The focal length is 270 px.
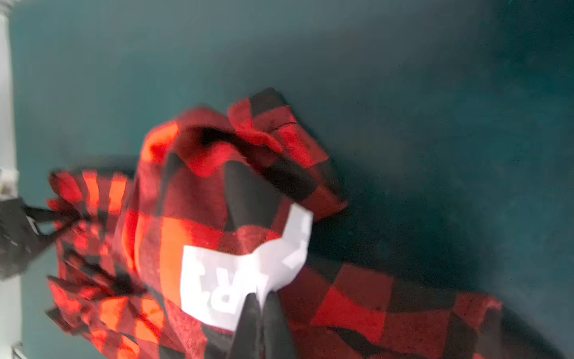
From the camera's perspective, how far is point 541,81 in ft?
0.57

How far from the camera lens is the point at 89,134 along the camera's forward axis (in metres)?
0.38

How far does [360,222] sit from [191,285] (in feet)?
0.50

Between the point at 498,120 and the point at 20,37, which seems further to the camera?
the point at 20,37

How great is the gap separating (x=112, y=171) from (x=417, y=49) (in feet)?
1.26

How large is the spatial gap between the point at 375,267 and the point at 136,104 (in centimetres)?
32.5

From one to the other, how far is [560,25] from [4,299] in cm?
94.9

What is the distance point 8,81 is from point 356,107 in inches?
29.84

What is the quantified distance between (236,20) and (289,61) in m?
0.07

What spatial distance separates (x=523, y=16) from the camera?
175 millimetres

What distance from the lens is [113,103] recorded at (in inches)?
13.63

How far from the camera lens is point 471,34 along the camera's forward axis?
0.607ft

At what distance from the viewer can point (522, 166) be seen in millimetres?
184

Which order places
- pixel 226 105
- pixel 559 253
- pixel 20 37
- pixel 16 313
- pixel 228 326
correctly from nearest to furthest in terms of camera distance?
pixel 228 326 → pixel 559 253 → pixel 226 105 → pixel 20 37 → pixel 16 313

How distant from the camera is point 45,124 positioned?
1.436ft

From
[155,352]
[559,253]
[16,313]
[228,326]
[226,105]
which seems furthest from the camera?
[16,313]

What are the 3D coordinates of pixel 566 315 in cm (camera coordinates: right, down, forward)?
(16.0, 7.3, 18.5)

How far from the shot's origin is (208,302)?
0.10 m

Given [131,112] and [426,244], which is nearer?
[426,244]

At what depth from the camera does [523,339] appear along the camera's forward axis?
0.19 meters

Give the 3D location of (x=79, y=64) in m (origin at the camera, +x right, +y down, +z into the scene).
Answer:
(-0.333, -0.171, 0.378)

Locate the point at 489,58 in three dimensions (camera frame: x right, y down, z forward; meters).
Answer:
(0.127, -0.073, 0.183)

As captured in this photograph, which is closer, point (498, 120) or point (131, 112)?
point (498, 120)
